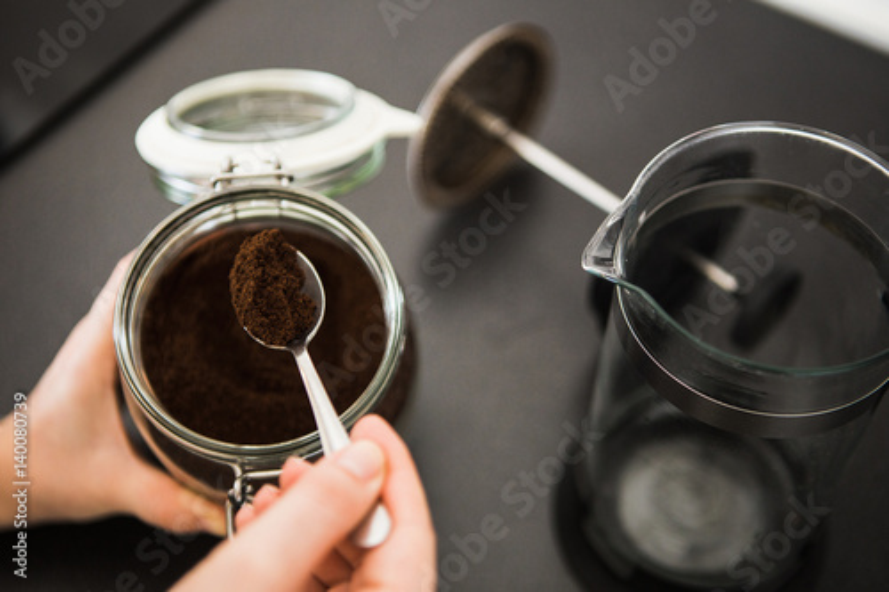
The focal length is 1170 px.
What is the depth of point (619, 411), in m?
0.493
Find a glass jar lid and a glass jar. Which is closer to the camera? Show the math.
Glass jar lid: pixel (271, 130), depth ≈ 54.4 cm
Glass jar: pixel (189, 235), depth ≈ 44.0 cm
Compare the depths: 44.0 < 54.4
Answer: glass jar
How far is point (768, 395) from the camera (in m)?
0.389
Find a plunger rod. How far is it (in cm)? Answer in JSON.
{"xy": [573, 180], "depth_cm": 53.0}
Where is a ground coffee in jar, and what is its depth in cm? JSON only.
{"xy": [242, 365], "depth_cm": 42.5}
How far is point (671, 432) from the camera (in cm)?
49.0
